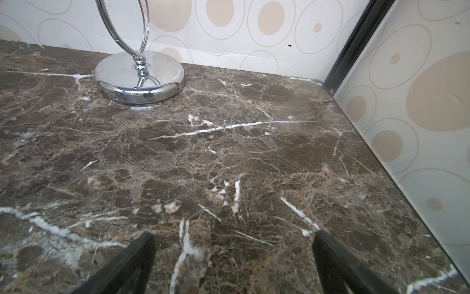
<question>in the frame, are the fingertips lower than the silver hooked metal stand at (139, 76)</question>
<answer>Yes.</answer>
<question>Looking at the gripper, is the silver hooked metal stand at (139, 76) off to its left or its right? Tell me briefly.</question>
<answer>Going by the photo, left.</answer>
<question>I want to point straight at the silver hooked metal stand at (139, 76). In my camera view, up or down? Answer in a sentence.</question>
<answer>Move the hand up.</answer>
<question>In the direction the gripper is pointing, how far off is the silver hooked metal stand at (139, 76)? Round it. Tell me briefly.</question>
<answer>0.23 metres.</answer>
